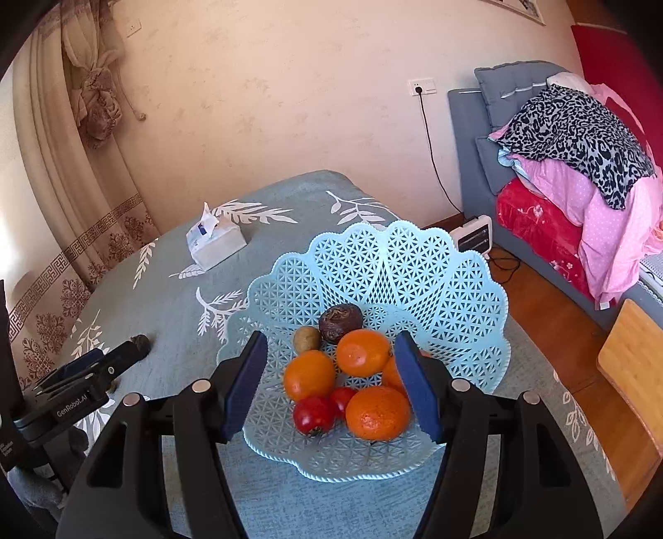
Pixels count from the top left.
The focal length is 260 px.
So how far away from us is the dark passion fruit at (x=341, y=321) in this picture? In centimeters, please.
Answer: approximately 20.8 centimeters
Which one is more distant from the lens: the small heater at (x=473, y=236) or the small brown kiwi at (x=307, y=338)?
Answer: the small heater
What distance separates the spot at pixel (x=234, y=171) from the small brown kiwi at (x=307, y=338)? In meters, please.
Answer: approximately 1.086 meters
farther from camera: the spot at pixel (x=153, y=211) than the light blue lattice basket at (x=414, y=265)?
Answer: yes
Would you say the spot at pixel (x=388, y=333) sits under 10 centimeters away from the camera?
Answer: no
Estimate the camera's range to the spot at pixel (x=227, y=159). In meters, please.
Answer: approximately 1.029 meters
